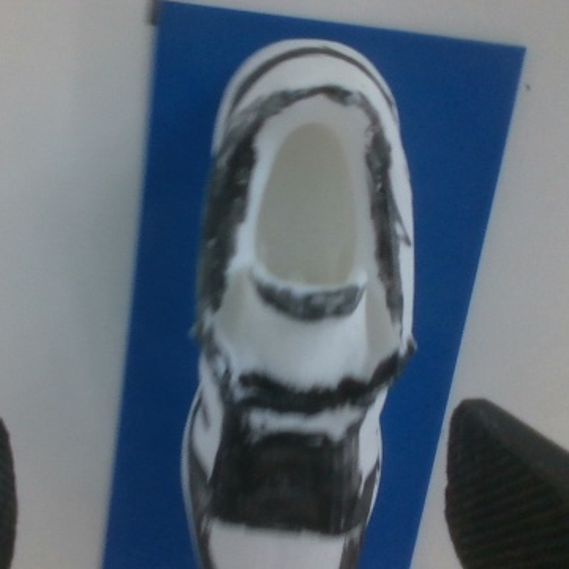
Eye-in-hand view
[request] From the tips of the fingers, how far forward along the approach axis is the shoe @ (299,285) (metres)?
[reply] About 0.033 metres along the axis.
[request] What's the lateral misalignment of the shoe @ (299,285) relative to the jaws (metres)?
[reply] Probably 0.013 metres right.
